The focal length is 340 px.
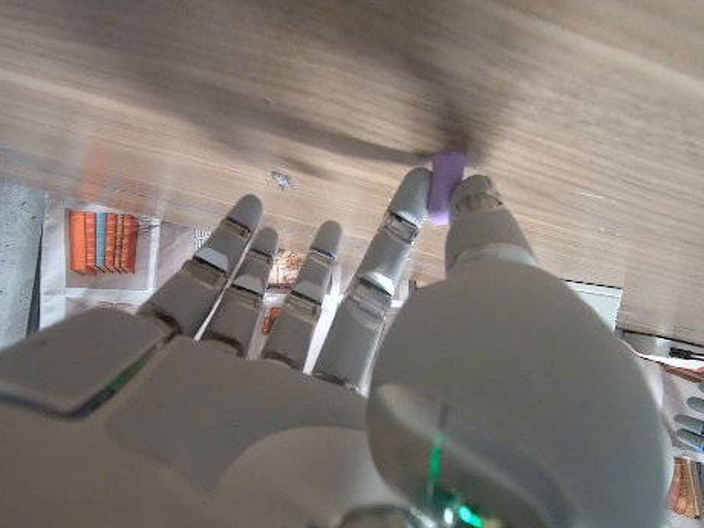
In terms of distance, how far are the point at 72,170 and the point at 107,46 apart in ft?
0.992

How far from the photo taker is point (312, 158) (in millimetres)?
174

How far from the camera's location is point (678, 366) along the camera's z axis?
0.794 m

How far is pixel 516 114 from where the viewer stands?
11.0cm

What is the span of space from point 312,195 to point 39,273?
2.438 ft

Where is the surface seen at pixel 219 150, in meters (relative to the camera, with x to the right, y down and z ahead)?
(-0.076, -0.059, 0.189)

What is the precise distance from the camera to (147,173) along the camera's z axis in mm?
278

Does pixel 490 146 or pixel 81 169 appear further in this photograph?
pixel 81 169

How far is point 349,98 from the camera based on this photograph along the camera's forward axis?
11.8cm

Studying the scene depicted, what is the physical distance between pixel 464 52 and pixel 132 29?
3.90 inches

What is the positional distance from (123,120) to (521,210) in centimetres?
21.5

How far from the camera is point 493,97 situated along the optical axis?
10.4cm

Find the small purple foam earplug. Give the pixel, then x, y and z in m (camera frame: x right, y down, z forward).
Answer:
(446, 182), at (0.033, -0.027, 0.129)

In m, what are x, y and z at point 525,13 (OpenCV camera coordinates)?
(0.035, -0.048, 0.077)

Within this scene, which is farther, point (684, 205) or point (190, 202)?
point (190, 202)

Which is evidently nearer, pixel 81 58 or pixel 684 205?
pixel 81 58

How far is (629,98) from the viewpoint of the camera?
9.6 cm

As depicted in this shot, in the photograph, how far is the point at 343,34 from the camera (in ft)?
0.297
